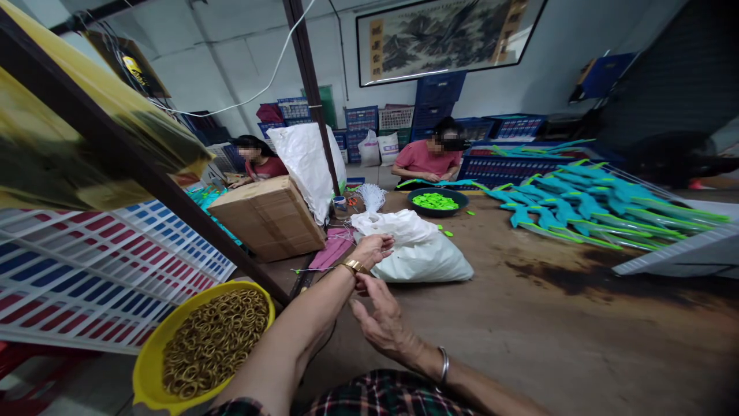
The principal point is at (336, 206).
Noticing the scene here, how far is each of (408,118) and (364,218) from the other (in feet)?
10.813

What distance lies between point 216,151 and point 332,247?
4.594 m

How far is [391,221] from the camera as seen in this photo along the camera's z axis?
0.559 metres

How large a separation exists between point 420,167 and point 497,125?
9.234 ft

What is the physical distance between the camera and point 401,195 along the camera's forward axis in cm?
121.1

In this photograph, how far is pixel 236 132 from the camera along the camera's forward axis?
455.4 centimetres

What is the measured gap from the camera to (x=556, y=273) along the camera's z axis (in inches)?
25.01

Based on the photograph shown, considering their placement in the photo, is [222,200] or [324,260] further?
[324,260]

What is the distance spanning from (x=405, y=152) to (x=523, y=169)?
0.951 meters

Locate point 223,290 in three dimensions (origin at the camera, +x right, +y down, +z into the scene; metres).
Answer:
(-0.384, 0.378, 0.609)

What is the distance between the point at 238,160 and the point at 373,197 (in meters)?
4.118

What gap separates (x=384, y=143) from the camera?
3.290m

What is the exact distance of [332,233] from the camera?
0.896 m

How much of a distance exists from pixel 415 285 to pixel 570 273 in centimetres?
54.3

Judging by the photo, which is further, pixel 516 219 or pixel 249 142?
pixel 249 142

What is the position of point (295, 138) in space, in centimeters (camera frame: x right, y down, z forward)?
(-14.8, -33.4, 65.4)

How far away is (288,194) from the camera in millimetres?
594

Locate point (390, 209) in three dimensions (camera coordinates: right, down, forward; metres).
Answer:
(0.322, 0.016, 1.065)

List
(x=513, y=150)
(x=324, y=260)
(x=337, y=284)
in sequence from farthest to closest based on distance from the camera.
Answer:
1. (x=513, y=150)
2. (x=324, y=260)
3. (x=337, y=284)

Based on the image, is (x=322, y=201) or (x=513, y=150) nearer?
(x=322, y=201)

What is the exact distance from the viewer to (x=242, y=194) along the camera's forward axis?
0.627 metres

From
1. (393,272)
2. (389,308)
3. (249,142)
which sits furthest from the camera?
(249,142)

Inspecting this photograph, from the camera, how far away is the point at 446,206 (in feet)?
3.326
